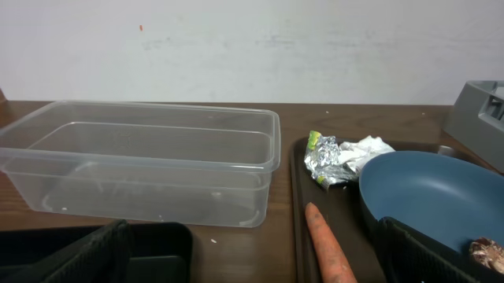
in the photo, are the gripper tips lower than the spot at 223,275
no
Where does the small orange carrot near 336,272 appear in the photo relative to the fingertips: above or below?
below
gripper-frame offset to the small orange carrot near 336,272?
right by 7.5 cm / down by 13.5 cm / forward by 8.3 cm
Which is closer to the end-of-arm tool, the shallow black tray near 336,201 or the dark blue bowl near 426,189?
the shallow black tray
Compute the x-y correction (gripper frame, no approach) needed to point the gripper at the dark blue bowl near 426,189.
right by 23.9 cm / down by 14.1 cm
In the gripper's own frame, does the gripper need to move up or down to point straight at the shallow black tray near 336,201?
down
